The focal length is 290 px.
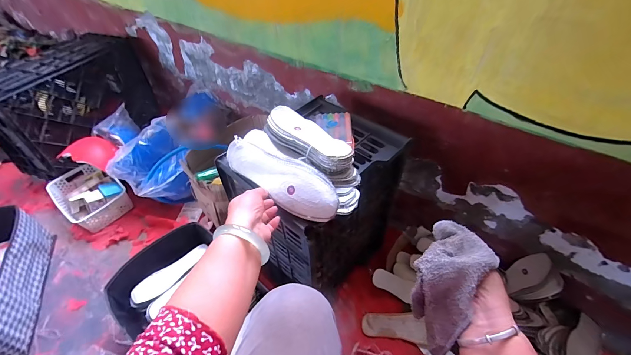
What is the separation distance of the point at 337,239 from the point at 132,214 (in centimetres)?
90.2

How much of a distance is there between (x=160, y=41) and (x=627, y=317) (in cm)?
187.7

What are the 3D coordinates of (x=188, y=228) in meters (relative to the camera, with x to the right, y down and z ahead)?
(-0.376, 0.152, 0.851)

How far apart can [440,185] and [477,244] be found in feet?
1.685

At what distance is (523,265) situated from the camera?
0.811m

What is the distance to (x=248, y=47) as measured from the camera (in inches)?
38.86

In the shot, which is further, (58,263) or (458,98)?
(58,263)

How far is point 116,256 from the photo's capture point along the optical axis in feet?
3.310

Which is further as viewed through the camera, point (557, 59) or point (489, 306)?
point (557, 59)

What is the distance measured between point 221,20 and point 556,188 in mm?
1088

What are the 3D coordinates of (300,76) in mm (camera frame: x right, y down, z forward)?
(-46, -317, 902)

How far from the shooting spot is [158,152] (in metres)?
0.996

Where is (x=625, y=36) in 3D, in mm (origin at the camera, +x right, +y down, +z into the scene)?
(461, -209, 428)

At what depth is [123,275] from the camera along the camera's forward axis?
2.430 ft

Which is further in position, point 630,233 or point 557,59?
point 630,233

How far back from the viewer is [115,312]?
718mm

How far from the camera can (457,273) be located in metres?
0.325

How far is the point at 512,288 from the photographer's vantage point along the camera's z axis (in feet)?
2.776

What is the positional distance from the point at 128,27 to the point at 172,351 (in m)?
1.655

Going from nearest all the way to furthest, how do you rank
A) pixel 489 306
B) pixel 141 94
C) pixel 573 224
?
pixel 489 306 < pixel 573 224 < pixel 141 94

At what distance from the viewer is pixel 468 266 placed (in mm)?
324

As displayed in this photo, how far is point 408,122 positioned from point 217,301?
65.0cm

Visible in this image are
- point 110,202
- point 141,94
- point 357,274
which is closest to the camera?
point 357,274
